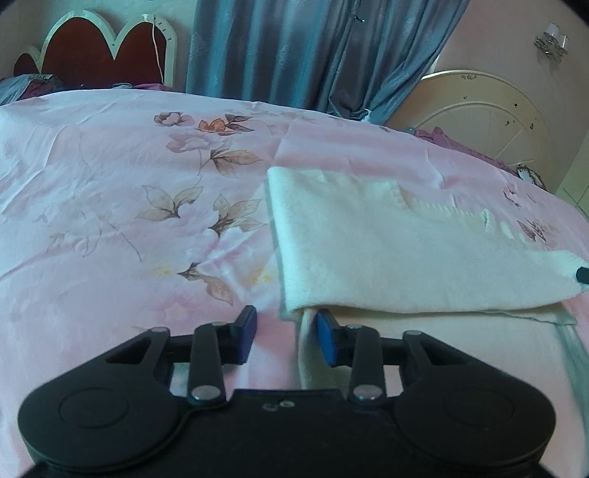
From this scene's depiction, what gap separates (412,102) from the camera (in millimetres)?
1297

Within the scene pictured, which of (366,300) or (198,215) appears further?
(198,215)

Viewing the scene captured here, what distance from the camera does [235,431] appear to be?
4.8 centimetres

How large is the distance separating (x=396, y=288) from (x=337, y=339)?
0.305ft

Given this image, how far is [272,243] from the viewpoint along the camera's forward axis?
7.49 inches

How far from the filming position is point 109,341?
0.387ft

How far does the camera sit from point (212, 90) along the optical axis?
48.62 inches

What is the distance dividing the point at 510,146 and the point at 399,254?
2.090 m

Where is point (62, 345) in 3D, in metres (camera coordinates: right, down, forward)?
(-0.124, 0.053, 0.106)

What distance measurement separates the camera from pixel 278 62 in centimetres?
117.3

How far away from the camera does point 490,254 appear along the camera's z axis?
242 millimetres

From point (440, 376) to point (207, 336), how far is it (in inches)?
3.05

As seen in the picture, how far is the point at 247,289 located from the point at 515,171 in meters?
2.348

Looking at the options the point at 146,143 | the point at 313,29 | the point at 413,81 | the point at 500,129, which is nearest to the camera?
the point at 146,143

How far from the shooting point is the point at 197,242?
6.99 inches

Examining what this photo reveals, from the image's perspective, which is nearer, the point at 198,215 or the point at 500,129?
the point at 198,215

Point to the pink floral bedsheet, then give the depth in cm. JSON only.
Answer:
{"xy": [110, 206], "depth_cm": 18.2}

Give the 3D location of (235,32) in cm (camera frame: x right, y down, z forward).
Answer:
(-25.9, -107.0, 101.2)
